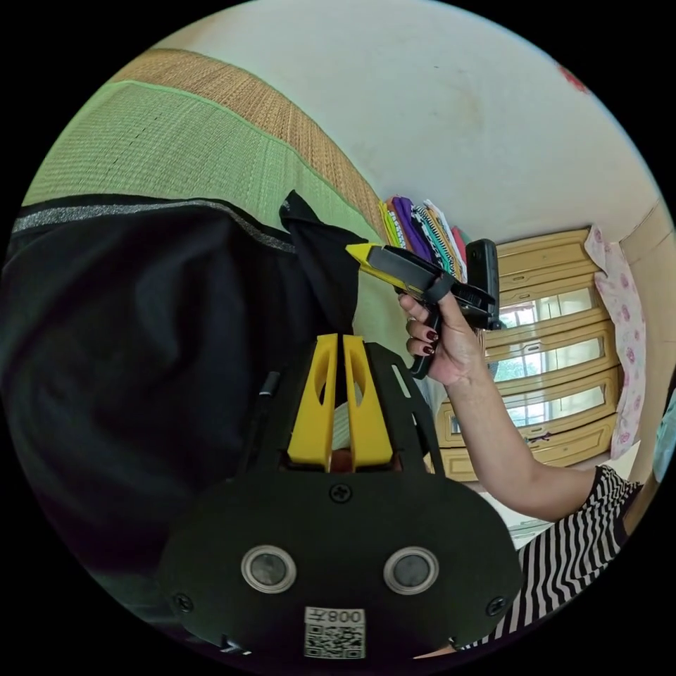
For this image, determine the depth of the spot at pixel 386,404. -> 7.9 cm
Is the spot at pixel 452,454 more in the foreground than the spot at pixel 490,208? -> no
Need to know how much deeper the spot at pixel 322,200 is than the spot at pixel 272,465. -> 27.5 cm
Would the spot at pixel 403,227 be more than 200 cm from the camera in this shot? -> no
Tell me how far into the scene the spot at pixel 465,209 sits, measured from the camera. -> 85.1 cm
